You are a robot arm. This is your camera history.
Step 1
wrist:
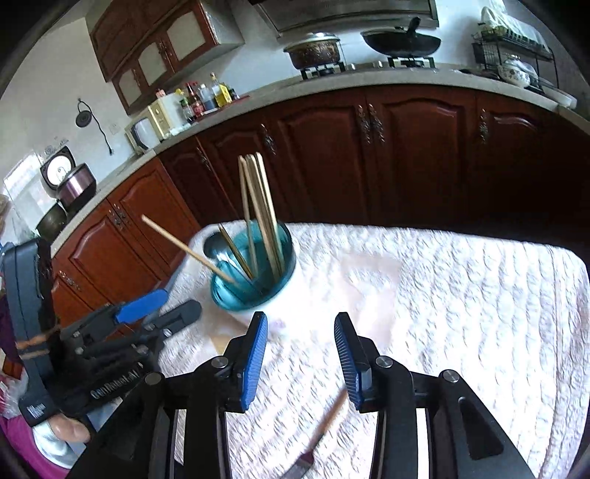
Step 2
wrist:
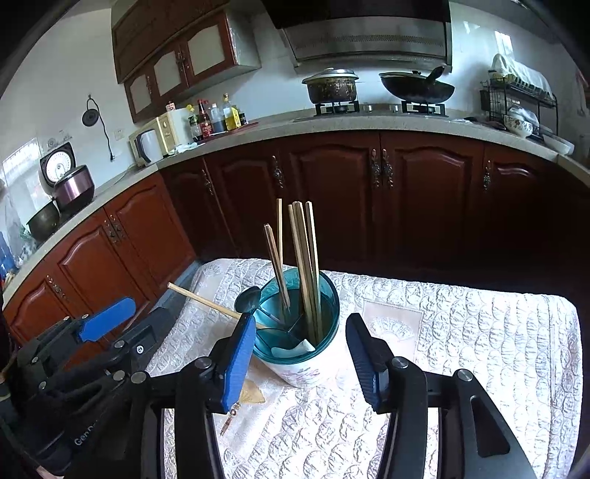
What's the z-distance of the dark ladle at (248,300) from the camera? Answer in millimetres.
268 mm.
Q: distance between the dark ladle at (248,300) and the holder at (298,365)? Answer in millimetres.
99 mm.
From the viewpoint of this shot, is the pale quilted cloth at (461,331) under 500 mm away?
Yep.
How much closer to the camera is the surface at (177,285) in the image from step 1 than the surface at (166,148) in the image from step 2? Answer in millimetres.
702 mm.
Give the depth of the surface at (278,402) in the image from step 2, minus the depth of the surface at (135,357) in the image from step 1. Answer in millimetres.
199 mm.
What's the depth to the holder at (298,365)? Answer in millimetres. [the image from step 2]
224 mm.
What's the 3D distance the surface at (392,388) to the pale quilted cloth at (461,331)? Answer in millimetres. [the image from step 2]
315 mm.
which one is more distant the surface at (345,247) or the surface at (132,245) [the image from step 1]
The surface at (132,245).
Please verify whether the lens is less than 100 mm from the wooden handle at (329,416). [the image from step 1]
Nope.
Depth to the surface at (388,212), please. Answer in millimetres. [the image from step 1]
925 mm.
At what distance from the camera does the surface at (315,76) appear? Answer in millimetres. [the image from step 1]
774 mm.
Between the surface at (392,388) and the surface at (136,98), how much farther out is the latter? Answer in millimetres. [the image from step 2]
972 mm.
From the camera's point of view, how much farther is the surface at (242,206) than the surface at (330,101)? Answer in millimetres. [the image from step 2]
281 mm.
